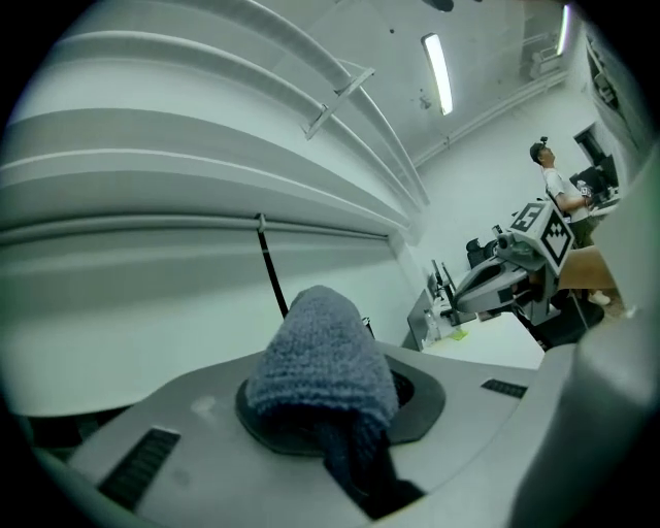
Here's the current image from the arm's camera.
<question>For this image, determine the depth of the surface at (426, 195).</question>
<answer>~1796 mm</answer>
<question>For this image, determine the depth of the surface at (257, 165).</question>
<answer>~642 mm</answer>
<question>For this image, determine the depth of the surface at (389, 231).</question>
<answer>~1913 mm</answer>
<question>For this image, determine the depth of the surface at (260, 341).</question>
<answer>~512 mm</answer>
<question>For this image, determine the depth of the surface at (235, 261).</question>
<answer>~585 mm</answer>
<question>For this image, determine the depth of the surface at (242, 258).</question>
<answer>~615 mm</answer>
